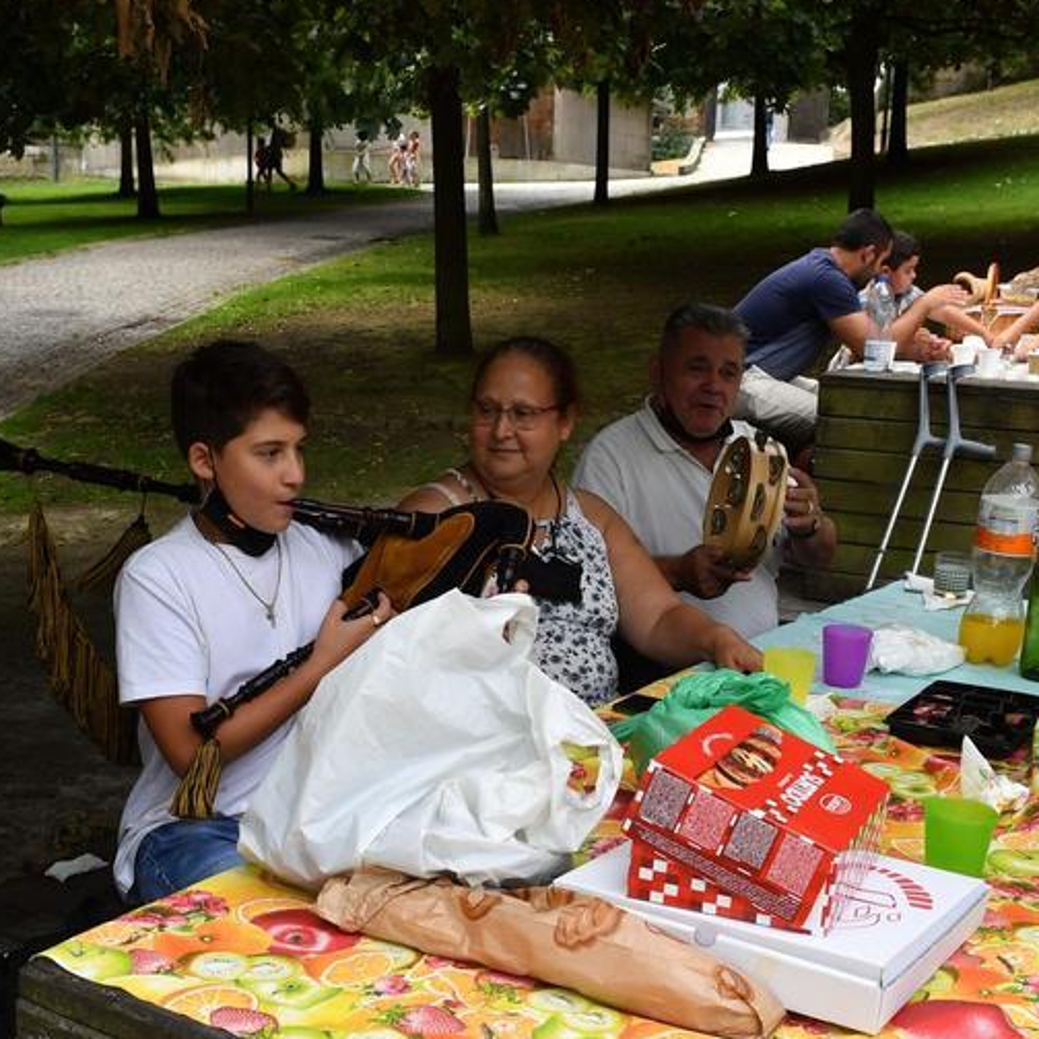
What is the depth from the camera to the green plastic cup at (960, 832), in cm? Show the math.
Edges: (960, 797), (961, 875)
True size across the line of sight: about 11.2 cm
Apparent size = sqrt((961 - 960)^2 + (875 - 797)^2) = 78 px
Focal length: about 1730 px
Depth = focal length * true size / apparent size = 1730 * 11.2 / 78 = 248.4 cm
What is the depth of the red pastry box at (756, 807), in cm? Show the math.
Edges: (635, 794), (876, 851)
True size across the line of sight: about 30.9 cm
Apparent size = sqrt((876 - 635)^2 + (851 - 794)^2) = 248 px
Depth = focal length * true size / apparent size = 1730 * 30.9 / 248 = 215.6 cm
